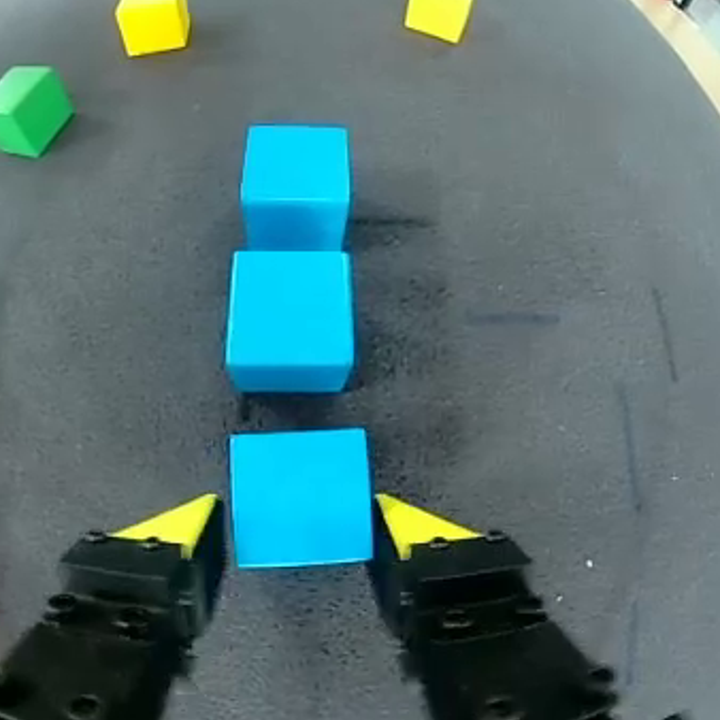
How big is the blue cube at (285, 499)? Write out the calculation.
Physical size ≈ 3.0 cm
Edge pixels: (232, 502), (369, 495)
Size in the image = √((369 − 232)² + (502 − 495)²) = 137 px
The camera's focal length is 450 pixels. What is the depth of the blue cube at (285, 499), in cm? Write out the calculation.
Distance from the camera = focal length × physical size / size in the image = 450 × 3.0 / 137 = 9.9 cm
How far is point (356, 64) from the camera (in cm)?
18.2
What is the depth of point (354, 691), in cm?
10.0
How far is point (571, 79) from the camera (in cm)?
19.2
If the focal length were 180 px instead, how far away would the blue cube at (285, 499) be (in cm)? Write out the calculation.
Distance from the camera = focal length × physical size / size in the image = 180 × 3.0 / 137 = 3.9 cm
